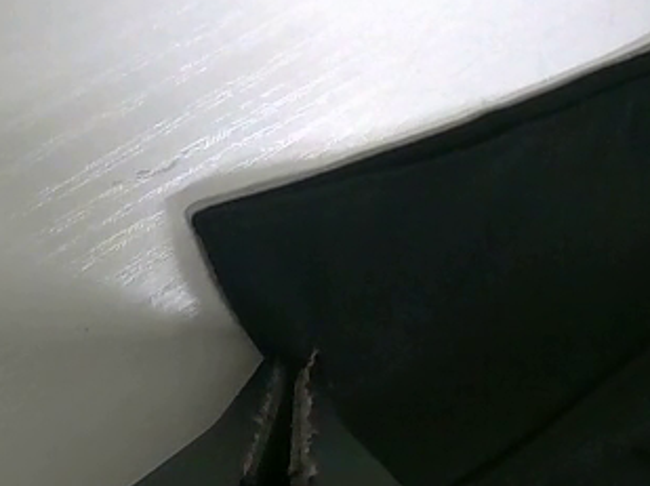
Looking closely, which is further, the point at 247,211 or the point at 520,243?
the point at 520,243

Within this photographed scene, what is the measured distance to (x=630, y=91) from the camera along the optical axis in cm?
20.5

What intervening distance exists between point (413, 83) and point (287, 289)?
4.9 cm

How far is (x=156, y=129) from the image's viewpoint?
0.426ft

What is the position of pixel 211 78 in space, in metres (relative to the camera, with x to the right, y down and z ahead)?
(-0.018, -0.026, 0.135)

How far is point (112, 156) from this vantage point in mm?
126

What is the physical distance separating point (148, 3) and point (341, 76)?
0.04 metres

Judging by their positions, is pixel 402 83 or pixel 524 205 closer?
pixel 402 83

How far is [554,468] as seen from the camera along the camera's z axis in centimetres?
20.2

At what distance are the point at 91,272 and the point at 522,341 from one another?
10.6 centimetres

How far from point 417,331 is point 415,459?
0.093 ft

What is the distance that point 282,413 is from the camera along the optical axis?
11.9 centimetres

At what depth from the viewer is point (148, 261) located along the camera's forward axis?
0.432 ft

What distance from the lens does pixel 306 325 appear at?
0.15 metres

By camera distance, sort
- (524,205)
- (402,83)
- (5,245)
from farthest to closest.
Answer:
(524,205), (402,83), (5,245)

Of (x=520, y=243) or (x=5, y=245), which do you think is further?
(x=520, y=243)

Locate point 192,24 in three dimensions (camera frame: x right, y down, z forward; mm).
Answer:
(-21, -34, 131)

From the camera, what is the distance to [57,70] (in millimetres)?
119

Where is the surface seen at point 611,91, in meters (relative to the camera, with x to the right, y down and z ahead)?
(0.069, -0.036, 0.201)

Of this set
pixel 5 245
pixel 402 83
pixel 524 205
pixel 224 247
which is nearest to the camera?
pixel 5 245

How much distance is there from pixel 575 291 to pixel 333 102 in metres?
0.09

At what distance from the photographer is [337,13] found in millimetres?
150

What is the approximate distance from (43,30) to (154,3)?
0.02 meters
